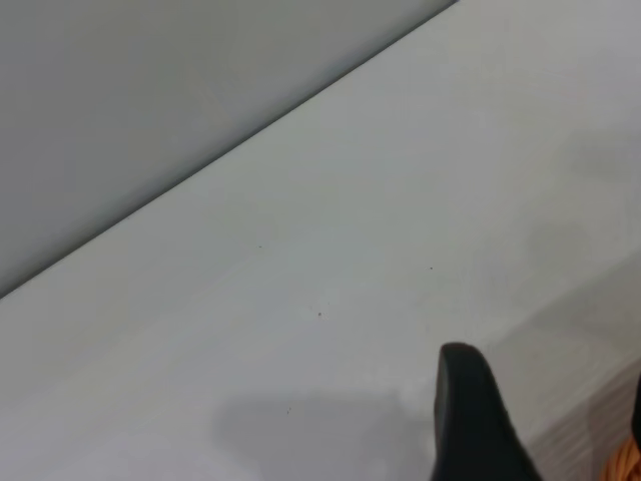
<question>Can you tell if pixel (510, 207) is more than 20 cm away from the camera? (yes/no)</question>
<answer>Yes.</answer>
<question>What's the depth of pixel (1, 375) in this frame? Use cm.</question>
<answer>36.8</answer>
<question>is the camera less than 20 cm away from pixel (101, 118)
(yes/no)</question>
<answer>No.</answer>
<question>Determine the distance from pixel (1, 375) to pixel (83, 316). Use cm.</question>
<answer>5.7</answer>
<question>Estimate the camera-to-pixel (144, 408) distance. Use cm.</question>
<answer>35.7</answer>
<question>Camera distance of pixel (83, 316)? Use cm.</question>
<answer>38.1</answer>
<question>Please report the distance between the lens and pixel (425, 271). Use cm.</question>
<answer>38.1</answer>
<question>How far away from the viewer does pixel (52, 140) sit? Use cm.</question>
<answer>34.8</answer>
